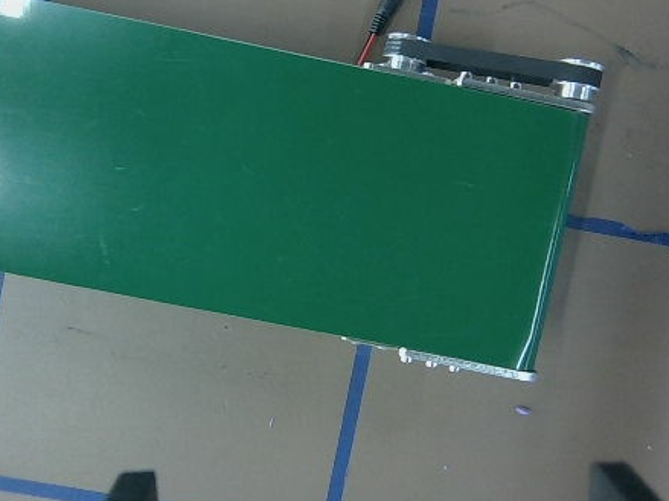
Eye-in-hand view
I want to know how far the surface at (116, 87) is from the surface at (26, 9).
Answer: 6.3 cm
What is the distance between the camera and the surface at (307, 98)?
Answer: 38.3 cm
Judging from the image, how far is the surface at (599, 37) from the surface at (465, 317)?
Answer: 21.0 cm
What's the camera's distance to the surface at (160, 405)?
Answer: 46.9 cm
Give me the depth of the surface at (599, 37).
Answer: 45.7 cm
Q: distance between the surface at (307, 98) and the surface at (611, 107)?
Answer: 21.3 cm
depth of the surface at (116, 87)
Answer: 37.7 cm
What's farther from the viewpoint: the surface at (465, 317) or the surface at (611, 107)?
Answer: the surface at (611, 107)
